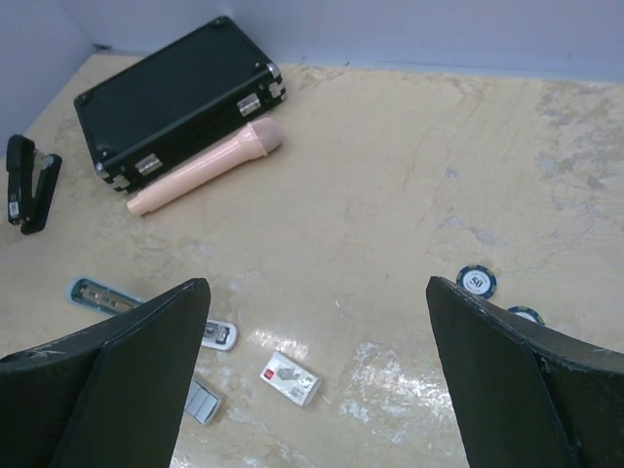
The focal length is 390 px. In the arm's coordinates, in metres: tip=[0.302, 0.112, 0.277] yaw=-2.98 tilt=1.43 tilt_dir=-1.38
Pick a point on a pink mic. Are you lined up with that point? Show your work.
Pink mic: pixel (258, 138)
Spot straight below the gripper: (379, 398)
Offset right in the image: about -0.131 m
Offset up in the image: about 0.321 m
Image right, in the arm's axes = (cos(yaw), sin(yaw)) = (cos(-2.98), sin(-2.98)) = (-0.987, -0.161)
Image up, in the arm's axes = (-sin(yaw), cos(yaw)) = (0.161, -0.987)
Move = offset right * image right + offset up * image up = -0.131 * (-0.987, -0.161) + 0.321 * (0.161, -0.987) = (0.181, -0.296) m
New position = tip + move = (0.302, 0.112) + (0.181, -0.296) = (0.483, -0.184) m
Distance to move = sqrt(0.181^2 + (-0.296)^2) = 0.347 m
Lined up (within 0.02 m)? 0.347 >= 0.02, so no
